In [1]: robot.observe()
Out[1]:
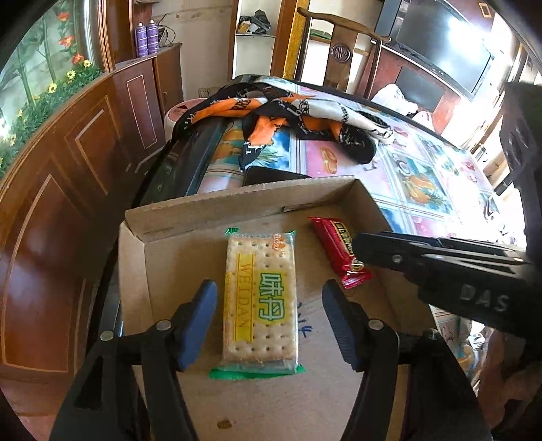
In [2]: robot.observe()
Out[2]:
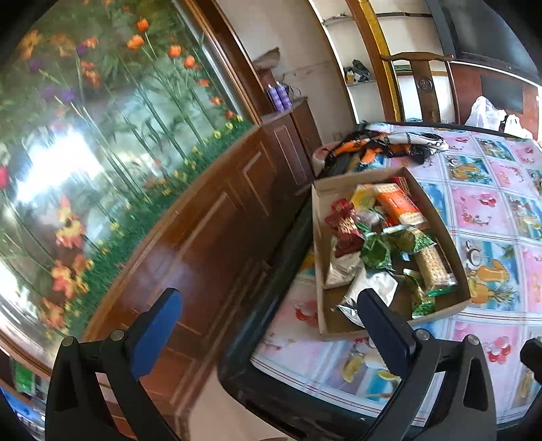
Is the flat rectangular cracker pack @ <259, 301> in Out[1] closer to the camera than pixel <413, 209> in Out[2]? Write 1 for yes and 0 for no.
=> 1
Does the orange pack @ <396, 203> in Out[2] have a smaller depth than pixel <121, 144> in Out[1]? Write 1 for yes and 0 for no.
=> 1
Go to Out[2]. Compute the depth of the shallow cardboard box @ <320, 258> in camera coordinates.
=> 31.0 cm.
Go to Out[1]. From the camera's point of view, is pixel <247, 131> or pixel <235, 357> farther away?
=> Pixel <247, 131>.
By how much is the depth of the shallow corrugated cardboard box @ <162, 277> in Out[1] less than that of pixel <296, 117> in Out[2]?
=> 123.9 cm.
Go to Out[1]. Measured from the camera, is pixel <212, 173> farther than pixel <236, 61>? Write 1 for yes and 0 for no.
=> 0
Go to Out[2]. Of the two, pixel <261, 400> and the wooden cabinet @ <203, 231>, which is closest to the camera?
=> Pixel <261, 400>.
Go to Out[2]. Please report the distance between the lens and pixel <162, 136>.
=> 83.6 cm.
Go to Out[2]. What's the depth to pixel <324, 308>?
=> 26.2 cm.
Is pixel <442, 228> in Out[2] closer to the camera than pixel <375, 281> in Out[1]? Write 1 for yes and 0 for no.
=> 0
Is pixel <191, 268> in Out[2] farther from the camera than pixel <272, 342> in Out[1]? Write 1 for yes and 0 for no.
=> 1
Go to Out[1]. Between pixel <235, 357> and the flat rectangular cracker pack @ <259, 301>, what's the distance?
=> 3.9 cm.
